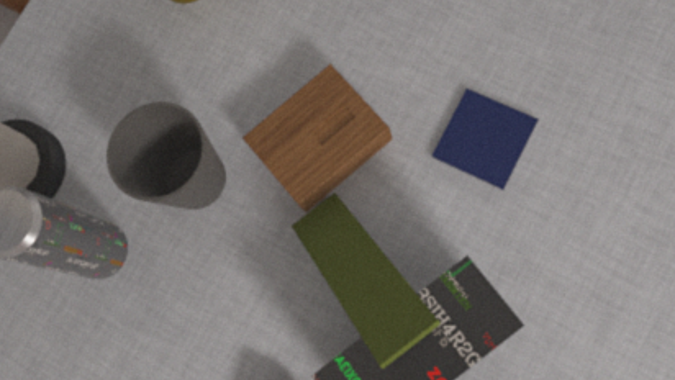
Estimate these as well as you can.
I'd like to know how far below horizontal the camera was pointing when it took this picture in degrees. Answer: 72 deg
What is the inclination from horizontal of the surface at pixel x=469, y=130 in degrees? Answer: 0 deg
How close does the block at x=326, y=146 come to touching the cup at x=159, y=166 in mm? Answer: 25 millimeters
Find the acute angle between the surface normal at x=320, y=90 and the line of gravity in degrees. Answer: 0 deg
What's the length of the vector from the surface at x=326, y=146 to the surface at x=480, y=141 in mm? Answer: 134 millimeters
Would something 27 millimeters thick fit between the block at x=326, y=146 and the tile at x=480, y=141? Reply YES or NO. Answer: YES
